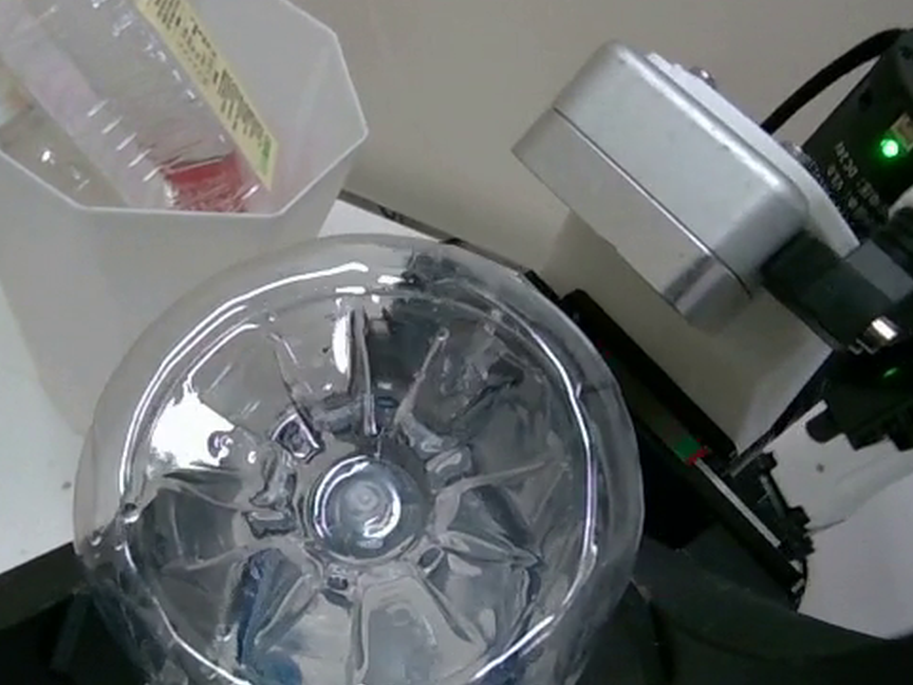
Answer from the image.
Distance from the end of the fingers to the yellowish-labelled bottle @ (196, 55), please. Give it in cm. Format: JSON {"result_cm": 31}
